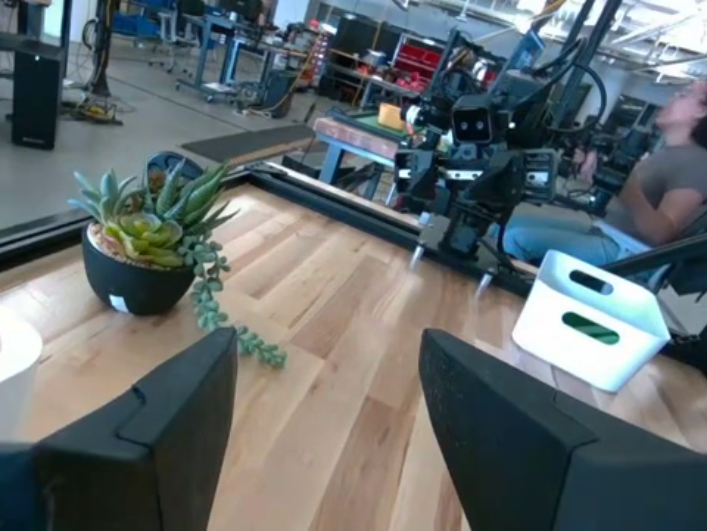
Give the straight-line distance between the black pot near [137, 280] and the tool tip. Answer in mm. ~297mm.
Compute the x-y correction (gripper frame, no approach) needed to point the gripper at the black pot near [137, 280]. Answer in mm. Left by 133mm, then down by 81mm.
